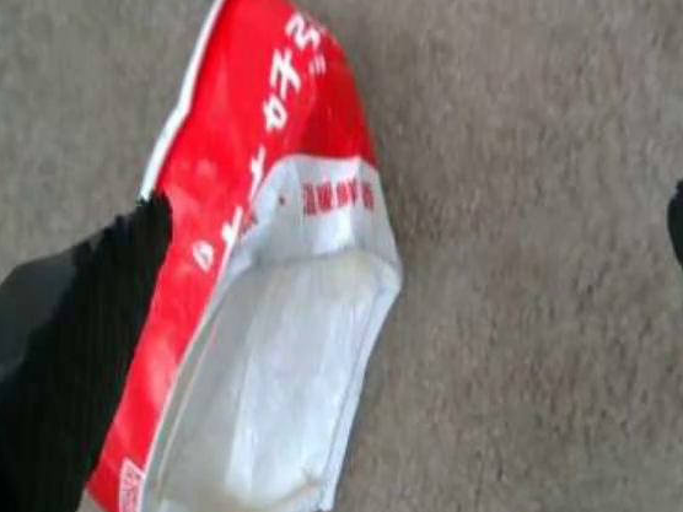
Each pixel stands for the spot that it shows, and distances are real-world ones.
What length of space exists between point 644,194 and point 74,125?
0.774 feet

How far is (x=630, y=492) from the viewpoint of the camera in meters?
0.204

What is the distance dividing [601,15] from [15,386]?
0.203m

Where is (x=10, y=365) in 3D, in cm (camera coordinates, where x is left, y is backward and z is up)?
(4.2, -7.8, -1.0)

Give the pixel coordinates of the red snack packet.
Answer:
(261, 290)

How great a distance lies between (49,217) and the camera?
0.273m

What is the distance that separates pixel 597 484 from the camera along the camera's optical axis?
0.681ft

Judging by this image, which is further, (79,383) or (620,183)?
(620,183)

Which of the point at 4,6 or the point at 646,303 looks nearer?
the point at 646,303

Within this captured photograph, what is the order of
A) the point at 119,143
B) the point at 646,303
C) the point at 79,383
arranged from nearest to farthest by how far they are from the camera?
the point at 79,383 → the point at 646,303 → the point at 119,143

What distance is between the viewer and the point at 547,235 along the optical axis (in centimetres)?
21.3

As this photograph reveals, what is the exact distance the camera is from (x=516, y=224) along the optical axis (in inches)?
8.51

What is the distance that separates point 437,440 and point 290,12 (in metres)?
0.127

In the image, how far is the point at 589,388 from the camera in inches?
8.24

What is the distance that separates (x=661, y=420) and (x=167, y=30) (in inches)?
8.86

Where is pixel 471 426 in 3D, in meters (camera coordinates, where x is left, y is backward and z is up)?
(-0.048, -0.221, -0.047)

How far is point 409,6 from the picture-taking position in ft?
0.745

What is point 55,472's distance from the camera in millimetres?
87
